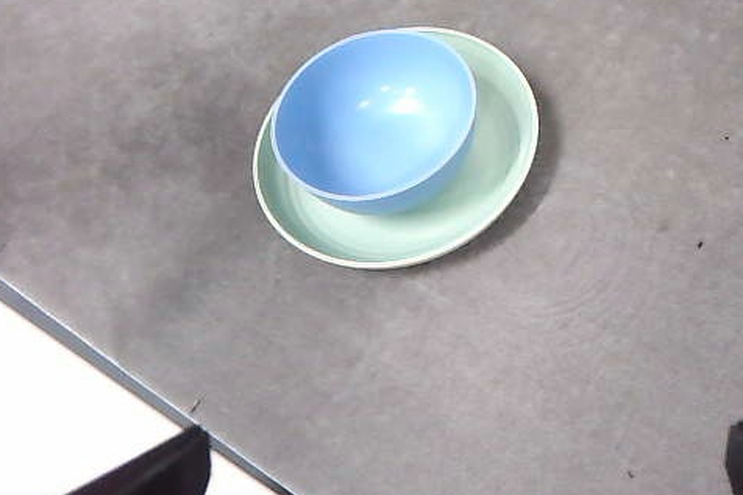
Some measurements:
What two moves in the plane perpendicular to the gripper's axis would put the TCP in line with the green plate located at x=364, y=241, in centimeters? left 6.9; down 7.5
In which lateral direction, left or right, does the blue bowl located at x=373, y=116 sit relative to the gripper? left
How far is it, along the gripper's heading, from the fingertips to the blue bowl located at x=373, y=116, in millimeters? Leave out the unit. 402
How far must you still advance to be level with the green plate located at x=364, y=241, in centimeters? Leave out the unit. 34.1
